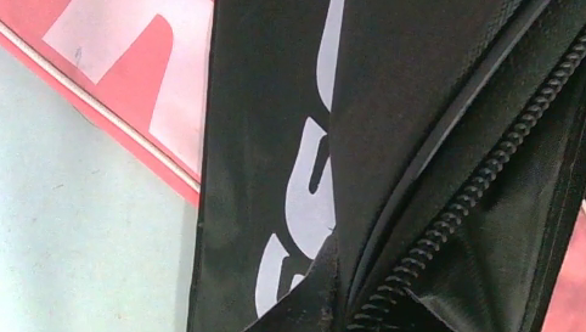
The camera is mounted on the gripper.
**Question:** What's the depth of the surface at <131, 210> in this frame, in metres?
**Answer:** 0.255

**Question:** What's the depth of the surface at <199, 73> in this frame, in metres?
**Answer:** 0.253

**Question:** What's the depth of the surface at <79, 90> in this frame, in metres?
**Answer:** 0.249

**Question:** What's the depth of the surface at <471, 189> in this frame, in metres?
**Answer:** 0.082

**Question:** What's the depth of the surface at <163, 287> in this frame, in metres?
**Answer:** 0.259

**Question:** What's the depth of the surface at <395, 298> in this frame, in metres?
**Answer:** 0.085

